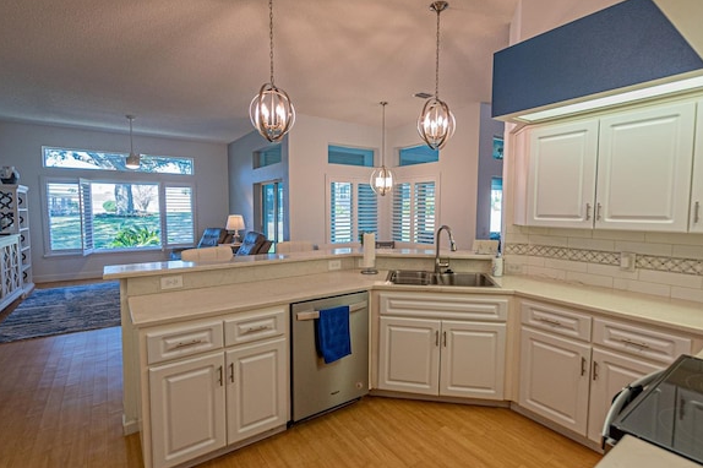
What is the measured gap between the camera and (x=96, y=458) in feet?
7.02

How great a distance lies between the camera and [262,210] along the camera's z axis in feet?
25.4

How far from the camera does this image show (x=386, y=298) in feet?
8.75

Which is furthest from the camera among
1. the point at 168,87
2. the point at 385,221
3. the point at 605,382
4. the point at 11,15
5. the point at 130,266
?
the point at 385,221

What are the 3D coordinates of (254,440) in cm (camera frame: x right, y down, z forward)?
(-60, 128, 223)

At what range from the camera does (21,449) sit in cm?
223

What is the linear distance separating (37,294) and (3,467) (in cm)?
518

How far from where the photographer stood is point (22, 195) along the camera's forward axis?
20.5ft

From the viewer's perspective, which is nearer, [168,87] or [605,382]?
[605,382]

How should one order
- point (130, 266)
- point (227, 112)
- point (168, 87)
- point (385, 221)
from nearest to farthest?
point (130, 266)
point (168, 87)
point (227, 112)
point (385, 221)

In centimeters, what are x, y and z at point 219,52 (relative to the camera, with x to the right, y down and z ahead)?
(-134, -186, 364)

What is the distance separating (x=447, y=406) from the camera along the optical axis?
2.65 metres

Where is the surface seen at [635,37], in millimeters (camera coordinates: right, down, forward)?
(1389, -962, 1700)

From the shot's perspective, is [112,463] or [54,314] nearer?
[112,463]

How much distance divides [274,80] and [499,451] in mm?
4357

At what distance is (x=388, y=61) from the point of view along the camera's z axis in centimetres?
385

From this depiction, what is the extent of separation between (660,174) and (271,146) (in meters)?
6.22

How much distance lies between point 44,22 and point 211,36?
135 cm

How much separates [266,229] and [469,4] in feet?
19.5

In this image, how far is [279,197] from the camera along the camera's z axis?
692 cm

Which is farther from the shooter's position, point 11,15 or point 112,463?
point 11,15

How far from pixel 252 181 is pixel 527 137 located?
19.5 ft

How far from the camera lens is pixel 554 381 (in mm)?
2287
